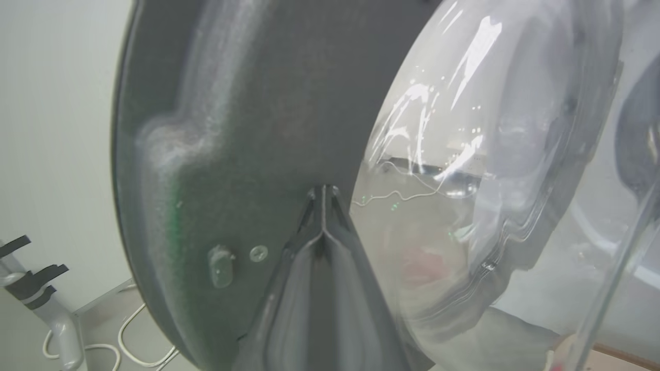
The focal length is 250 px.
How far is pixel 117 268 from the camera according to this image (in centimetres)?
76.4

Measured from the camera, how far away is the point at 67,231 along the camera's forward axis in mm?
647

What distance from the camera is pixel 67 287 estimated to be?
0.686m

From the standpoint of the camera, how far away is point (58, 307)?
2.176 feet

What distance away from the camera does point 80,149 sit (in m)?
0.608

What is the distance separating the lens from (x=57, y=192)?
0.607 meters

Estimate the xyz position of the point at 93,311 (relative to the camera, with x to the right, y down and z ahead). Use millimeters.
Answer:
(-797, 455, 815)

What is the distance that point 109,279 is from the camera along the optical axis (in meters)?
0.757

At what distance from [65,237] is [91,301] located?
0.241 metres

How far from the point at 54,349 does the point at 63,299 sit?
135 mm

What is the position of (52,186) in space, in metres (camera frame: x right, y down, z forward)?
(-0.692, 0.022, 0.601)

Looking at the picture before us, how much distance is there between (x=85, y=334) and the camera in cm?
73.3

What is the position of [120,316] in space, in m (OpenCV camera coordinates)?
(-0.681, 0.457, 0.797)

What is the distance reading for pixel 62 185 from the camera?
60.9cm
